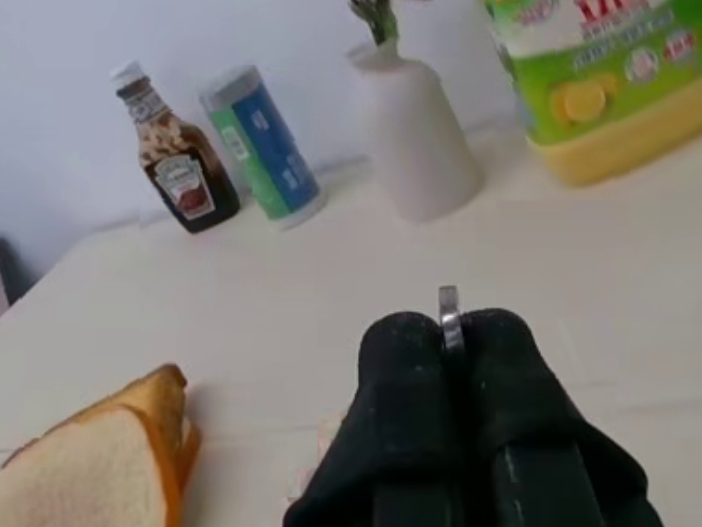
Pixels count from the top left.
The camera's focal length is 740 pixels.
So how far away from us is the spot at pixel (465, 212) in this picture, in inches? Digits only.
22.4
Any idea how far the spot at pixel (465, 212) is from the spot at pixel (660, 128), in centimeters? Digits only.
15.2
